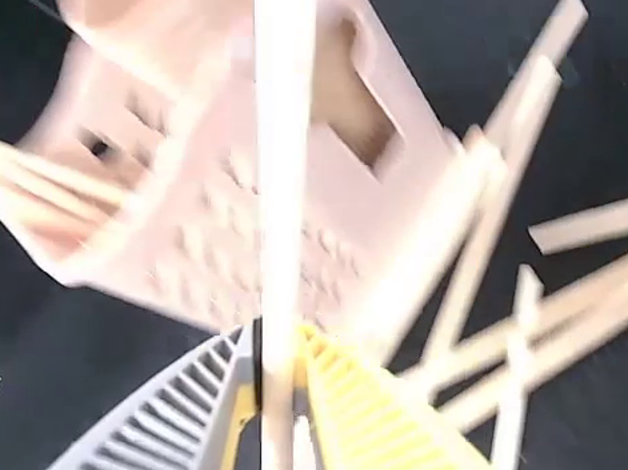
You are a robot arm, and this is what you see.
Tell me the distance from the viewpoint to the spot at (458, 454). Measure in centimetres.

8.9 cm.

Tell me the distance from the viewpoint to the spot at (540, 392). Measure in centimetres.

25.9 cm.

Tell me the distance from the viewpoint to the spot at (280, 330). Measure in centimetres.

11.8 cm.

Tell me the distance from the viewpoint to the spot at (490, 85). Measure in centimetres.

33.9 cm.

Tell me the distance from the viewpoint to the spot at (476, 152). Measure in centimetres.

32.5 cm.

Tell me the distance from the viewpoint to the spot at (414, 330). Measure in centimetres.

30.1 cm.

